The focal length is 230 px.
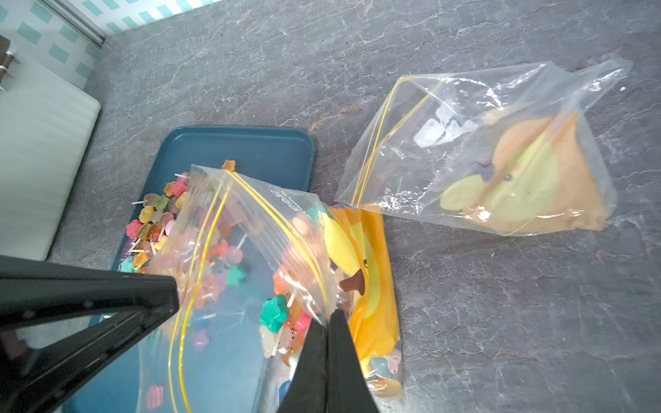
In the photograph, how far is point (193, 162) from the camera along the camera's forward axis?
0.354 meters

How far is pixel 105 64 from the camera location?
54.5cm

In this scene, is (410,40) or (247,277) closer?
(247,277)

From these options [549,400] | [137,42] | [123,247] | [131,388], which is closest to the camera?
[549,400]

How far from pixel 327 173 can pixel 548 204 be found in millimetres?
206

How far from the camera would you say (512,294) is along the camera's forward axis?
0.659 ft

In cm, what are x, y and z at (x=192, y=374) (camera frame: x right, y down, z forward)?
(-14.8, 18.2, 25.8)

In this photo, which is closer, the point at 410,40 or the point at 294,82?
the point at 410,40

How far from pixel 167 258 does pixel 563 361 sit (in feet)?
1.335

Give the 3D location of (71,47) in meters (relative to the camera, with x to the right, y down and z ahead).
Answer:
(-0.644, -0.360, 0.584)

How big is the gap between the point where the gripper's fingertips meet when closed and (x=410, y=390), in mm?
166

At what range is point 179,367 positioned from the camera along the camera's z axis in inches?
10.42

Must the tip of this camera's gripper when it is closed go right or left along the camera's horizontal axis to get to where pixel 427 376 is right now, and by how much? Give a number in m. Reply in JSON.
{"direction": "right", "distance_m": 0.088}

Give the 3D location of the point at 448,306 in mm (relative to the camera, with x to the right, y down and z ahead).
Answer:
(113, 91, 212)

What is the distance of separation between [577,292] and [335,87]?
1.051 ft

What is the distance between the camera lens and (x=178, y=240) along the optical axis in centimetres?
30.2

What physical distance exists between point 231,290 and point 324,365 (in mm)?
236

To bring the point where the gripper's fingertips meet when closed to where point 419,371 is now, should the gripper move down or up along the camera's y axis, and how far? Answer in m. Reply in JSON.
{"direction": "down", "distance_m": 0.090}

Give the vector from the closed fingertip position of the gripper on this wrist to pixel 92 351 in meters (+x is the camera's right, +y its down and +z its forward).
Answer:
(-0.107, 0.014, 0.010)

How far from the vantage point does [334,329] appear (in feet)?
0.267

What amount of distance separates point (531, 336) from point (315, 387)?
22.2 cm

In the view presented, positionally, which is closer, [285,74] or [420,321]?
[420,321]

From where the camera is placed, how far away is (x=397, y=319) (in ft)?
0.696

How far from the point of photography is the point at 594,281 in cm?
18.8

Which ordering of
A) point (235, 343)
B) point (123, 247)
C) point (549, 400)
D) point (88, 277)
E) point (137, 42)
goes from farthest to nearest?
point (137, 42), point (123, 247), point (235, 343), point (549, 400), point (88, 277)

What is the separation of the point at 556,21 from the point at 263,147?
14.70 inches

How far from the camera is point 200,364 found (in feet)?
0.848
